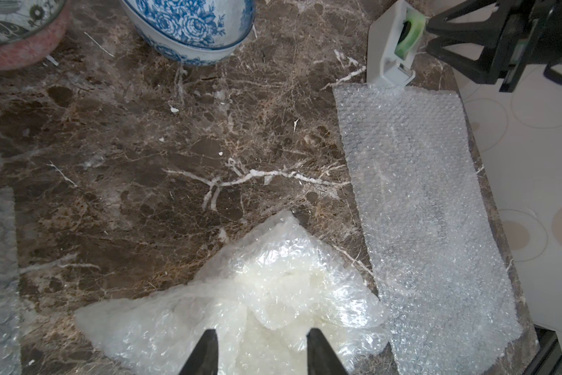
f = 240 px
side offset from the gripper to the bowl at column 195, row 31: left by 6 centimetres
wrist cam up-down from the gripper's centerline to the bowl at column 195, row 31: up by 13 centimetres
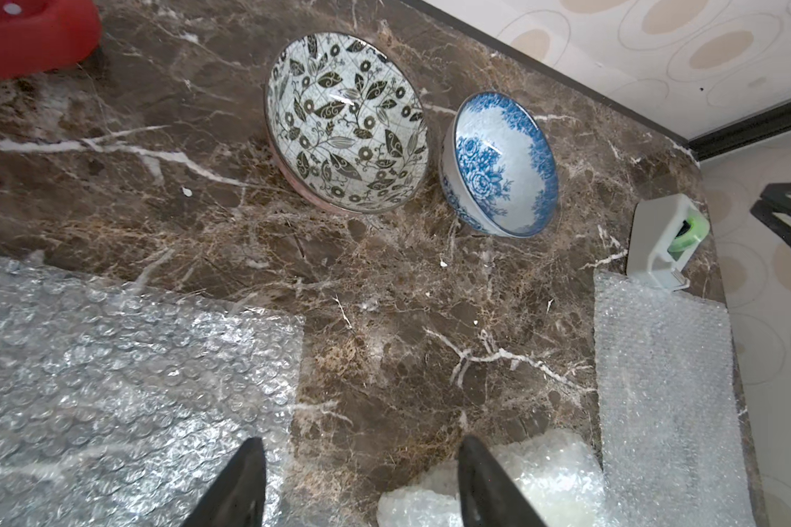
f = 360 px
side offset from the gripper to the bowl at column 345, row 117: left by 1 centimetre
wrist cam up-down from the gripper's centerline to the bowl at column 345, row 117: up by 5 centimetres
